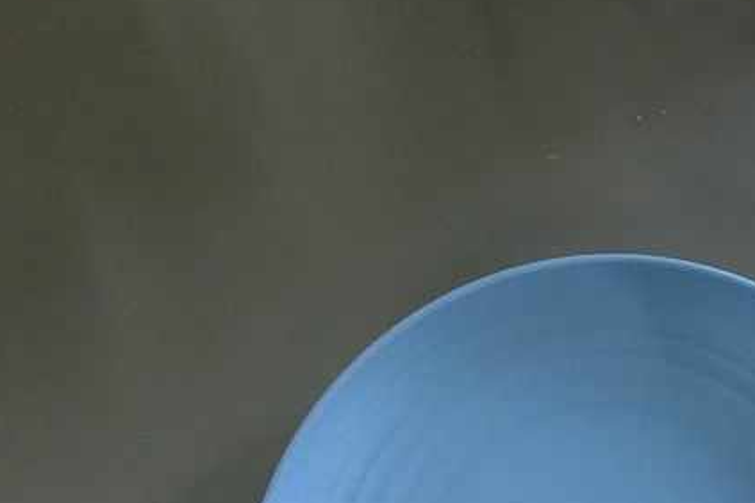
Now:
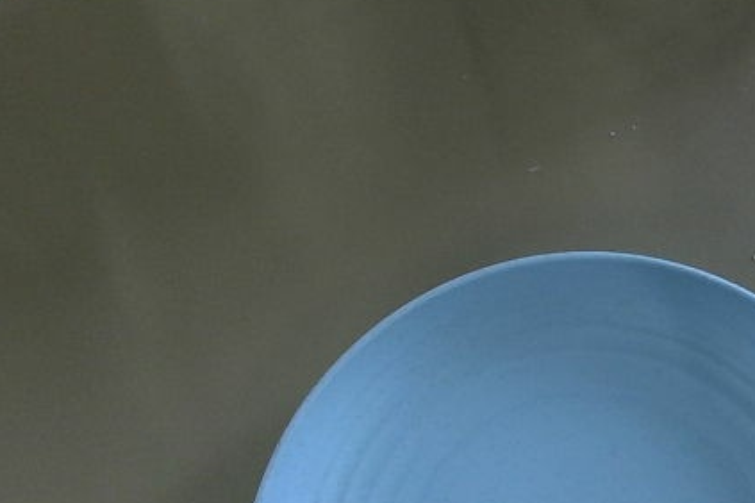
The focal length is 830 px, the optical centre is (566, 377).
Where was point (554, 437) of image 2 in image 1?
[574, 449]
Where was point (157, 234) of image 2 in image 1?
[147, 228]
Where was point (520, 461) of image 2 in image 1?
[538, 474]
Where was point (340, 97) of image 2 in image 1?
[342, 78]
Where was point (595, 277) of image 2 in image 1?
[621, 280]
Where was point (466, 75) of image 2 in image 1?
[480, 55]
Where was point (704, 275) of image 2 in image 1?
[738, 279]
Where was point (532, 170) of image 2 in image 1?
[552, 159]
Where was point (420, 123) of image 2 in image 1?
[430, 108]
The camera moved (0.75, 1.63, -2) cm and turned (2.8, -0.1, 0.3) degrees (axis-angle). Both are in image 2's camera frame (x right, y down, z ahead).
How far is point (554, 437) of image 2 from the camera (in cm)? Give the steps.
In image 1: (574, 449)
Lens distortion: small
With the camera's turn undone = (574, 449) rotated by (-2.8, 0.1, -0.3) degrees = (576, 490)
Parallax in y = 490 − 437 = 53 px
Pixels from centre = 490 − 377 = 113 px
Depth = (focal length × move down − pixels from centre × move ahead) ÷ parallax = (830 × 1.63 − 113 × (-2)) ÷ 53 = (1352.9 − (-226)) ÷ 53 = 1578.9 ÷ 53 = 29.8 cm
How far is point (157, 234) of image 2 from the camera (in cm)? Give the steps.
In image 1: (147, 228)
Lens distortion: small
With the camera's turn undone = (147, 228) rotated by (-2.8, 0.1, -0.3) degrees = (151, 272)
Parallax in y = 272 − 234 = 38 px
Pixels from centre = 272 − 377 = -105 px
Depth = (focal length × move down − pixels from centre × move ahead) ÷ parallax = (830 × 1.63 − (-105) × (-2)) ÷ 38 = (1352.9 − 210) ÷ 38 = 1142.9 ÷ 38 = 30.1 cm
